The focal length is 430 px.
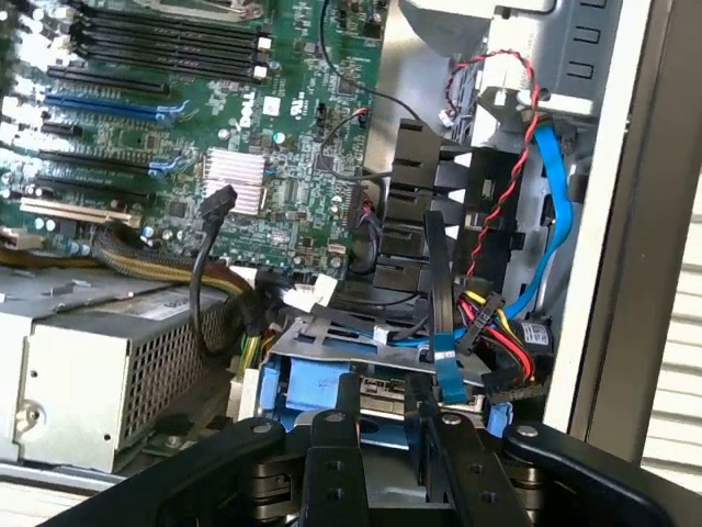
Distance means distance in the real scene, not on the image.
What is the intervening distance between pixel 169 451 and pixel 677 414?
397 millimetres

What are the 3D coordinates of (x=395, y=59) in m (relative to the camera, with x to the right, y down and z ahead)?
(0.035, -0.162, 0.333)

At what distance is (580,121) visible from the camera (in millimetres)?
195

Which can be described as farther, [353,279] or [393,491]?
[353,279]

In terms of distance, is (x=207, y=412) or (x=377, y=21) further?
(x=377, y=21)

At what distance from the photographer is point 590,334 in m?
0.18

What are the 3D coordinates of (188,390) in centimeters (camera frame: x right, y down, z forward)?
(-10.1, 7.6, 26.8)

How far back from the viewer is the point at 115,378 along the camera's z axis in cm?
19.0

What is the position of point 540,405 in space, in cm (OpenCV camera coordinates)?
(8.1, 5.9, 18.4)

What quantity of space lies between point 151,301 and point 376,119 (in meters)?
0.21

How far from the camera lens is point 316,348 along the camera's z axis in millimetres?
213

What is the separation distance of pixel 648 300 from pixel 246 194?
259 millimetres

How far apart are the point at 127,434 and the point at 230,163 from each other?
19.7 centimetres

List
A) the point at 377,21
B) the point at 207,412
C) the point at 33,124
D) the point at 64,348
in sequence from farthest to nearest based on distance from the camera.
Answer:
1. the point at 33,124
2. the point at 377,21
3. the point at 207,412
4. the point at 64,348

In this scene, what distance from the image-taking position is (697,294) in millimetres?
355

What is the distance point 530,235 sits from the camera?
0.24 metres

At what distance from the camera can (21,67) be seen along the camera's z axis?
1.091ft

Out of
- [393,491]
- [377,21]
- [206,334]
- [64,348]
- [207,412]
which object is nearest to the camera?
[64,348]

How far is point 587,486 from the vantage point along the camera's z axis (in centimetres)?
9.0

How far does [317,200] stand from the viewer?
1.088 ft

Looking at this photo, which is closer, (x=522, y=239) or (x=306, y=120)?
(x=522, y=239)

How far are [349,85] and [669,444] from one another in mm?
398

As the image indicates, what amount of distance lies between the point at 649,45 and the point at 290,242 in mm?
243
